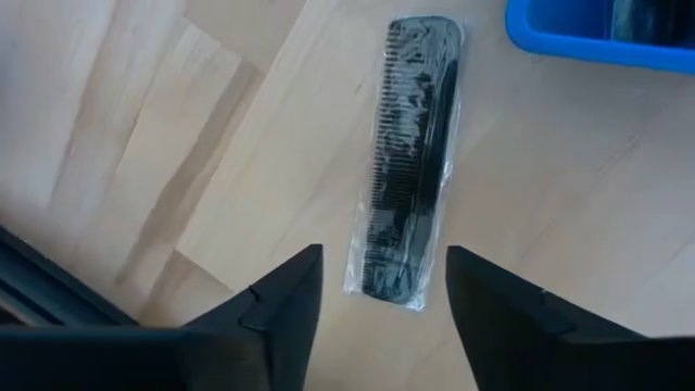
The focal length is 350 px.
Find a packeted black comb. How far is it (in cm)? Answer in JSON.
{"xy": [424, 39], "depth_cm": 14.3}
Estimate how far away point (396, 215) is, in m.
0.161
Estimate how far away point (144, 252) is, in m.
0.190
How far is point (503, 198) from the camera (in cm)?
15.3
